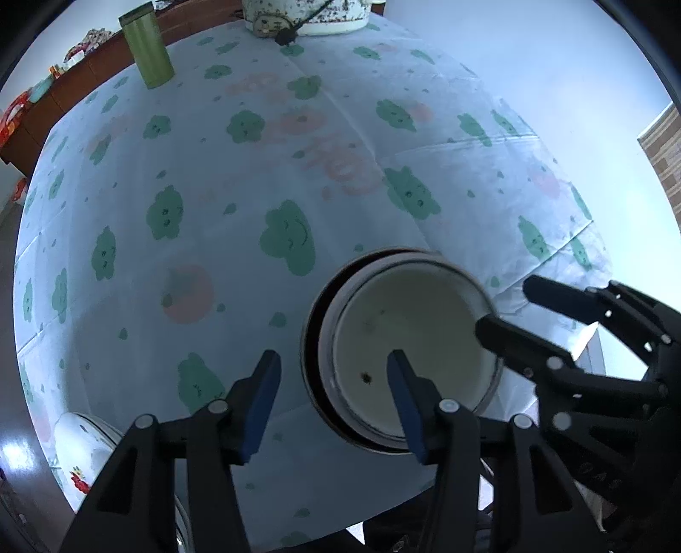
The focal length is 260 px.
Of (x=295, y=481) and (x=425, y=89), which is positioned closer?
(x=295, y=481)

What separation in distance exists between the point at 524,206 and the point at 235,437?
36.5cm

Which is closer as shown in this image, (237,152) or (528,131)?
(237,152)

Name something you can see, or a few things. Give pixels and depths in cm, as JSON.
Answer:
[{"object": "nested bowls", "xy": [429, 319], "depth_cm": 15.6}]

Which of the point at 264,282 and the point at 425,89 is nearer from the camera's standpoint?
the point at 264,282

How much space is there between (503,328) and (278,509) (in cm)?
22.3

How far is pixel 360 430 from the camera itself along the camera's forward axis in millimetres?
124

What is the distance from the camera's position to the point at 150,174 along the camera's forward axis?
228 mm

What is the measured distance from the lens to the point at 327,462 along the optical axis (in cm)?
17.8

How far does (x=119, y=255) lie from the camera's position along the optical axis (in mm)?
204

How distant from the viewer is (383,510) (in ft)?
0.552

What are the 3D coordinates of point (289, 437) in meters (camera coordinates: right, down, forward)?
(-0.035, 0.117, 0.182)

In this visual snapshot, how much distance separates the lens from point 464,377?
0.140 metres

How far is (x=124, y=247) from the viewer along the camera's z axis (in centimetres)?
20.7

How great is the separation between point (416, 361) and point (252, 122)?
0.300m

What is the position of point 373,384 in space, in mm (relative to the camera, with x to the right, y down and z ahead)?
(23, 53, 142)

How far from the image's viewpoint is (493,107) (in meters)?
0.305

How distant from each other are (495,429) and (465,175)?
0.912ft
